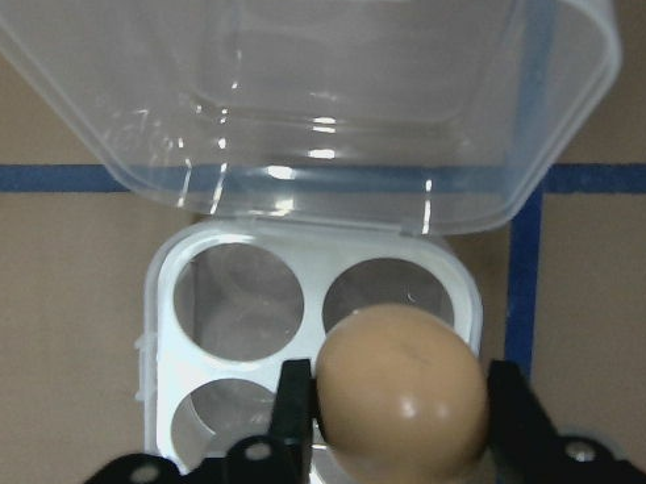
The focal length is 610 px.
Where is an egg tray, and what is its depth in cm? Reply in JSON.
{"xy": [212, 351], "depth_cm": 19.6}
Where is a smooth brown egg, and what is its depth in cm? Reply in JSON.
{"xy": [399, 380], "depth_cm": 13.0}
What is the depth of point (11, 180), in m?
0.216
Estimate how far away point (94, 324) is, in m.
0.227
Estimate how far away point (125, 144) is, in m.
0.210
